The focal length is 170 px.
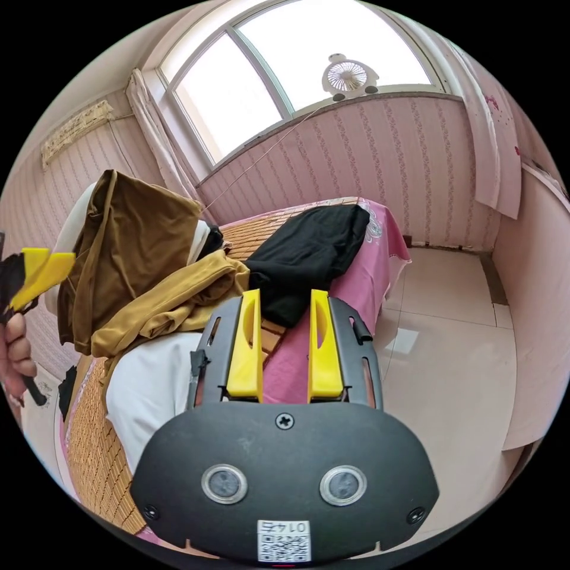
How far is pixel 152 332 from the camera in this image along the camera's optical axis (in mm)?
254

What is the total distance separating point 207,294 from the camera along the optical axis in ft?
1.15

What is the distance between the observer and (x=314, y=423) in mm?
42

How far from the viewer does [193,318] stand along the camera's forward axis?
30.6 cm

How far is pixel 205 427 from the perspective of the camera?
0.04 m

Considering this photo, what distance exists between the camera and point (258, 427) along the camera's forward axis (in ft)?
0.14

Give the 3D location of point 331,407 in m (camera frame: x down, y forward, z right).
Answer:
(0.038, 0.046, 0.016)

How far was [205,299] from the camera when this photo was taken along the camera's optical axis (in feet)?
1.14

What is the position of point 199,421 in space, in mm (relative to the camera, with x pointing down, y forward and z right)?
(43, 41, -27)

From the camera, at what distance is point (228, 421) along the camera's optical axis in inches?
1.68

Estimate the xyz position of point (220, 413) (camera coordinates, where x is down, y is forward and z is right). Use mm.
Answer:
(40, 44, -21)

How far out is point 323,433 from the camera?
4.0 centimetres
